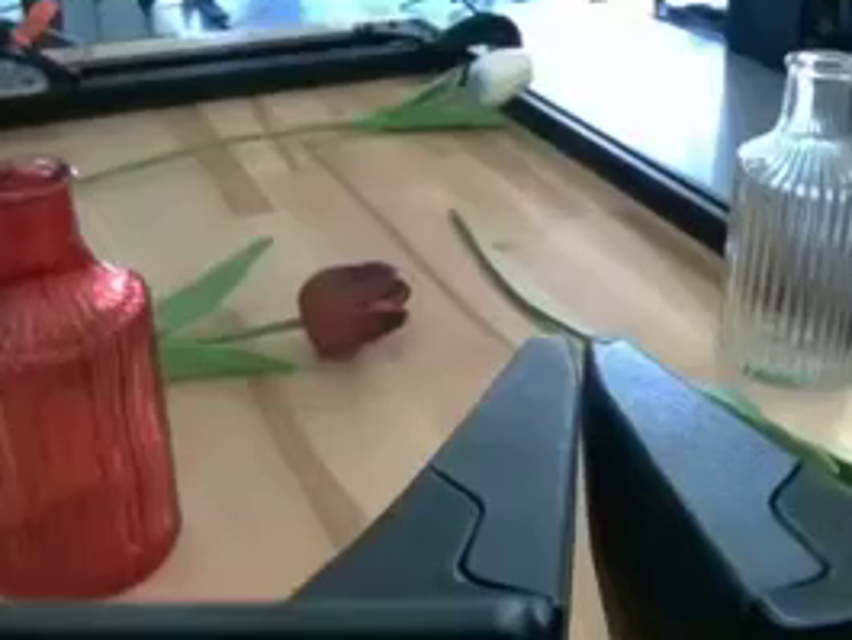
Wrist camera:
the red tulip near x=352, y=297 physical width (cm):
4
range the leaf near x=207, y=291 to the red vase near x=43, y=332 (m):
0.17
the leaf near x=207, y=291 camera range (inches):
17
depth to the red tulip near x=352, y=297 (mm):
417
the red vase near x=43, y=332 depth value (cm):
27
